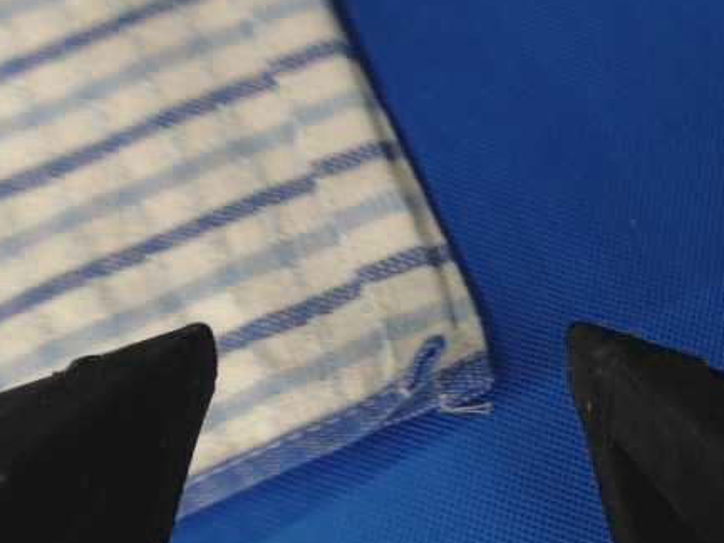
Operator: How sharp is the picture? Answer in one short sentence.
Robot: The picture is somewhat soft and slightly blurry, though the stripes and weave can still be made out.
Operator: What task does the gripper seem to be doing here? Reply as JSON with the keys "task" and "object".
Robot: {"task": "positioning the open gripper around a corner, likely to grasp it", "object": "striped cloth"}
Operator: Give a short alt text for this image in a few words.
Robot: Open gripper over a striped cloth's corner
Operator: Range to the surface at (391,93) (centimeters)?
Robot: 25.8 cm
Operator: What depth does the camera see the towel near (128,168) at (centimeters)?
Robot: 25.1 cm
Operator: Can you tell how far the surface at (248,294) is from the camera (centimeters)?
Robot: 24.1 cm
